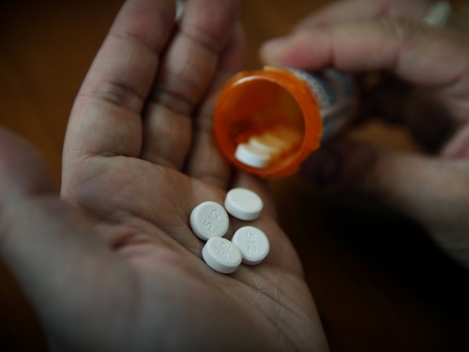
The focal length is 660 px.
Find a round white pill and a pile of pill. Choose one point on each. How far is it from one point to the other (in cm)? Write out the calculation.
Round white pill: at (221, 255), depth ≈ 16.4 cm
Pile of pill: at (219, 226), depth ≈ 17.4 cm
Offset across the image ≈ 0.7 cm
Depth offset = 17.4 − 16.4 = 1.0 cm
Distance = √(offset across the image² + depth offset²) = √(0.7² + 1.0²) = 1.2 cm
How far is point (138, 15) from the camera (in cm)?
18.8
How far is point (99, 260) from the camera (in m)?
0.139
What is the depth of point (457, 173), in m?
0.212
